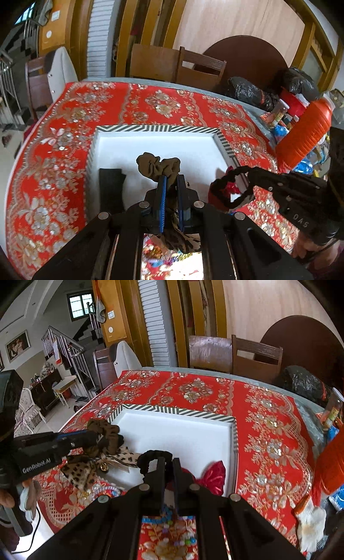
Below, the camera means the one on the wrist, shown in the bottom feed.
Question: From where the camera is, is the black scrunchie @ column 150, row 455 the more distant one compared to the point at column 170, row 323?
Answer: No.

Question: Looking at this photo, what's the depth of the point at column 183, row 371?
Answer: 602 mm.

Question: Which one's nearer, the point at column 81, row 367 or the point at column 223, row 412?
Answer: The point at column 223, row 412.

